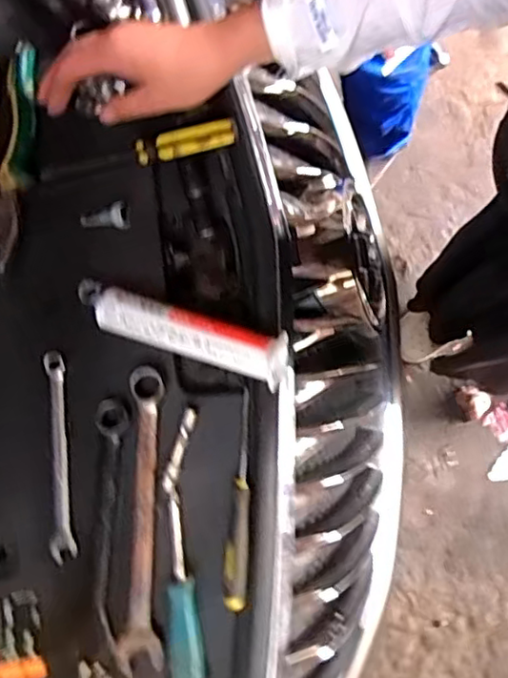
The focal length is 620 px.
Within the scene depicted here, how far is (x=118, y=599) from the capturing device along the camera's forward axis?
0.503m

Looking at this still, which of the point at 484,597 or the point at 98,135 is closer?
the point at 98,135

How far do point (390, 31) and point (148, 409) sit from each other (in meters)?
0.338

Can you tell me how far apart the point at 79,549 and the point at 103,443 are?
0.263ft

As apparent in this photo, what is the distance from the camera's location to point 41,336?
1.729 ft

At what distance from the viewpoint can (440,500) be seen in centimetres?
133.3

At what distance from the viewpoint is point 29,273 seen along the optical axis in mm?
536

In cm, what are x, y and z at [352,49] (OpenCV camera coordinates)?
(7.4, -21.9, 44.0)

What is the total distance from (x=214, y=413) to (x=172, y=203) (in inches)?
7.08

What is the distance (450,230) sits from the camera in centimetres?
136.2

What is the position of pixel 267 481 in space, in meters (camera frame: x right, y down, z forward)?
(0.014, 0.110, 0.501)

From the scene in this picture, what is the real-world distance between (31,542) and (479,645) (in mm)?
1148

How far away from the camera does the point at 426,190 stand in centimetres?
137.4

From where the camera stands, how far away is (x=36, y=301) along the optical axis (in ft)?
1.741

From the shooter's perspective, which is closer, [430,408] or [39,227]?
[39,227]

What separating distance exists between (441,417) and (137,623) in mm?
1002

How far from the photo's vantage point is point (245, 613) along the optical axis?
49.6cm

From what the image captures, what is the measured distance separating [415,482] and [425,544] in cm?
13.6

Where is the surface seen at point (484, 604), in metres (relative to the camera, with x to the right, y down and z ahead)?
(0.497, 0.560, 1.313)

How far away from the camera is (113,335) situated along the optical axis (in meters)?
0.505

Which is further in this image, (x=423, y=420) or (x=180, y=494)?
(x=423, y=420)
